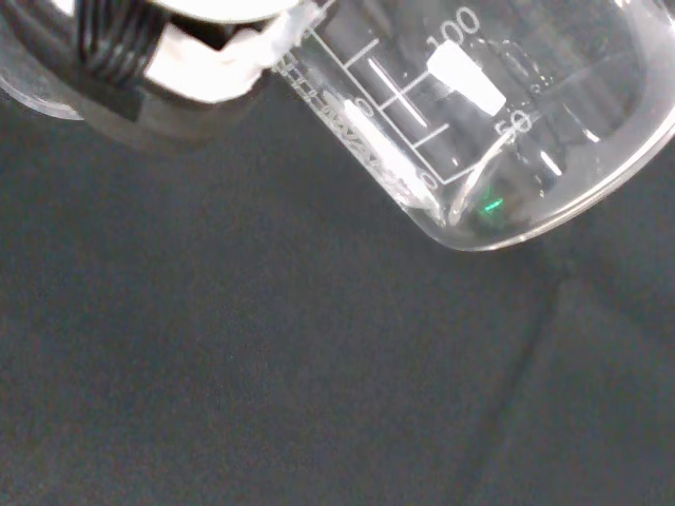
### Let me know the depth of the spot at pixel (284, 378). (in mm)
255

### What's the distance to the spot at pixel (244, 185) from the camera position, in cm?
25.5

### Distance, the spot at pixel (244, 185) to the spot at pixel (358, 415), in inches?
4.2

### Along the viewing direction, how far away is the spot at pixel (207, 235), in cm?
24.6

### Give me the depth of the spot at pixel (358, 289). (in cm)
27.4

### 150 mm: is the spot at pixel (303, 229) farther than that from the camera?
yes

